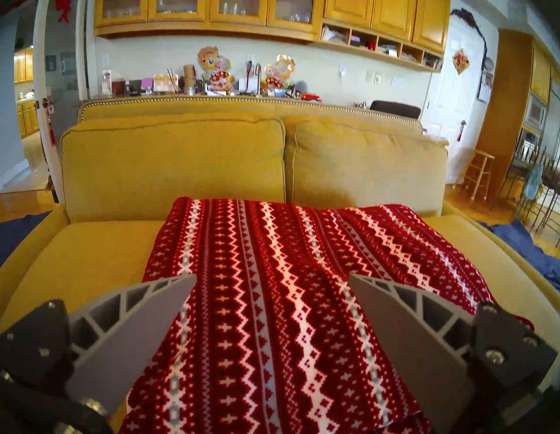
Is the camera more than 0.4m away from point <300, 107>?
Yep.

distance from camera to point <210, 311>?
About 0.236m from the camera.

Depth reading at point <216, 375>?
0.189m or so.

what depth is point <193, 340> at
Roughly 0.209m from the viewpoint.

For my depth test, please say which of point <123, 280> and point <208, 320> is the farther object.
That would be point <123, 280>.

